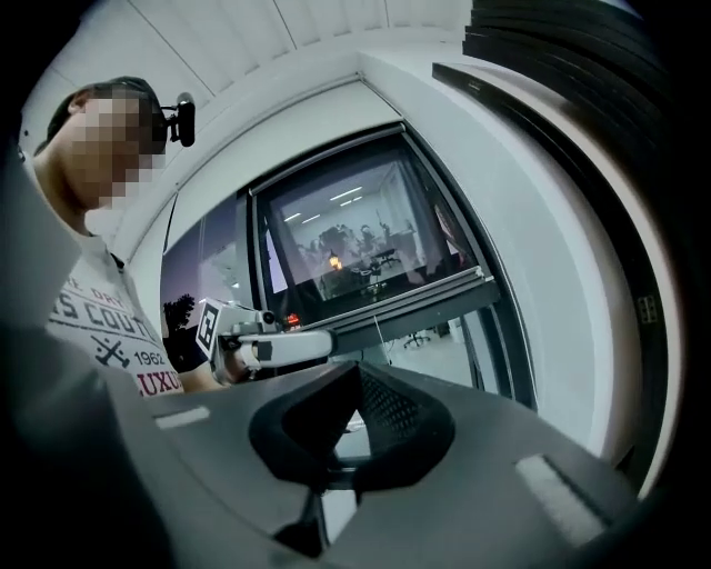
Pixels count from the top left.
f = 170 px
How far back from the lens is the spot at (291, 339)? [inches]
Answer: 5.9
Which is at a greater distance from the camera, the spot at (242, 151) or the spot at (484, 227)?
Answer: spot at (242, 151)
depth check: the spot at (237, 328) vs the spot at (412, 177), which is farther
Answer: spot at (412, 177)
Find the real distance, not the image one, between the spot at (412, 177) and the spot at (484, 227). [inches]
Answer: 13.8
The spot at (304, 270) is how far from the camera? [inches]
Answer: 24.9
From where this photo was taken, how far away is the spot at (280, 306)? [inches]
Answer: 24.5
